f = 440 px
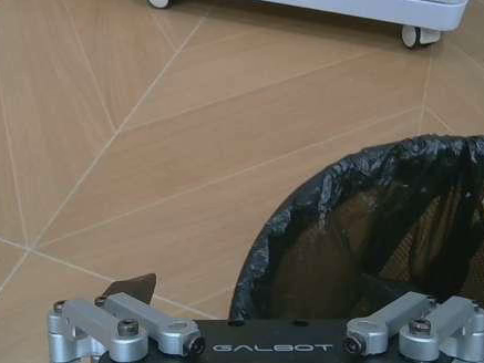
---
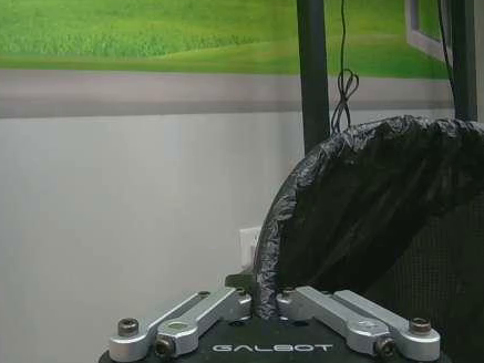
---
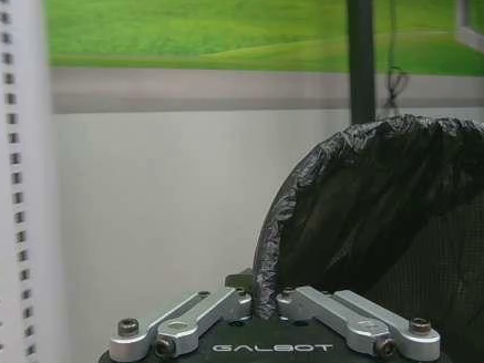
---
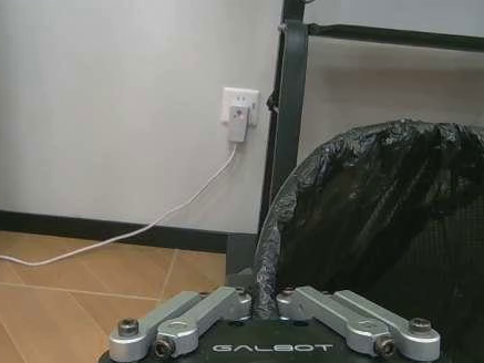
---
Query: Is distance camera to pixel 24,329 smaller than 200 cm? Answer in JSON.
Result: {"estimate": true}
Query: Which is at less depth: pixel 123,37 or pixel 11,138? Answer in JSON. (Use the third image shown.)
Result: {"estimate": "pixel 11,138"}
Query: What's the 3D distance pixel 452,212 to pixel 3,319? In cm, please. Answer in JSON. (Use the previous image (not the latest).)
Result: {"estimate_cm": 31.4}
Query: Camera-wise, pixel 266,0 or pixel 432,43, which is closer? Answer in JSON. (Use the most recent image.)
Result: {"estimate": "pixel 432,43"}
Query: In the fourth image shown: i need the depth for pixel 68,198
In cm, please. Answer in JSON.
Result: {"estimate_cm": 115.1}
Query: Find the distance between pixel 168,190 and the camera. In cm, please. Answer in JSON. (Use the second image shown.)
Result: {"estimate_cm": 89.4}
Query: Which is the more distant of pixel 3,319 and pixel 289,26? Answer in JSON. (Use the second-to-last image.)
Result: {"estimate": "pixel 289,26"}
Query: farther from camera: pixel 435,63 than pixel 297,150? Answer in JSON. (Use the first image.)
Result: {"estimate": true}
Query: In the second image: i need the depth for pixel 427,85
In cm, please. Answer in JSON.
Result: {"estimate_cm": 125.7}
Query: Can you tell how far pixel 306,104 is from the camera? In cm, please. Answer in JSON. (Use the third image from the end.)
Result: {"estimate_cm": 90.9}
